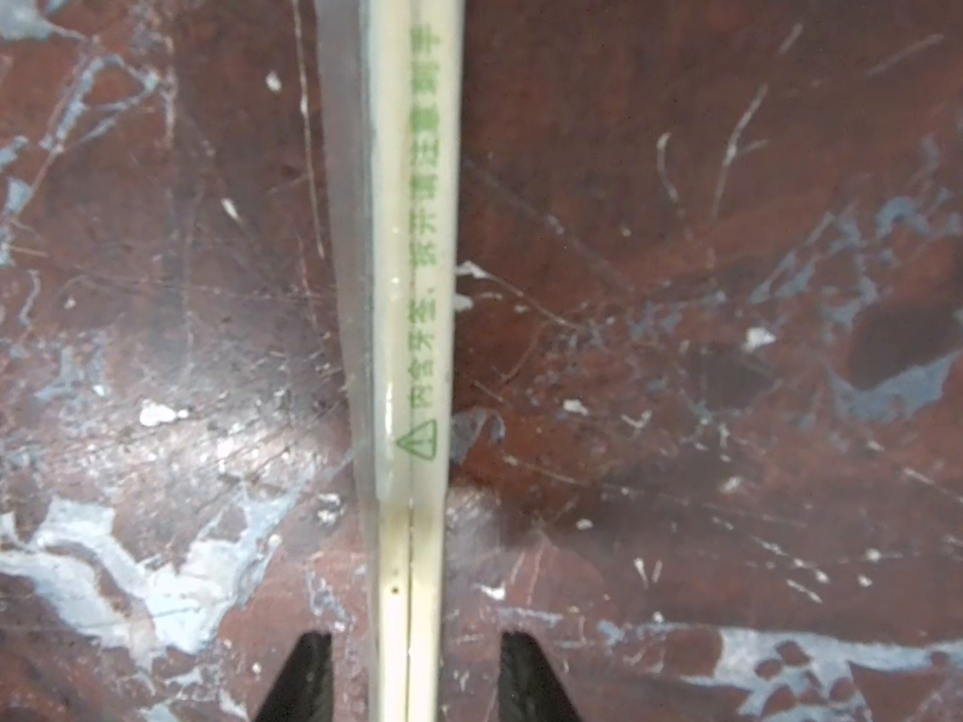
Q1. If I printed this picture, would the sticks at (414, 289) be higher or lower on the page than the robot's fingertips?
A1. higher

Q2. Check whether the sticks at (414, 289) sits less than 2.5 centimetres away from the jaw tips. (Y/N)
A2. N

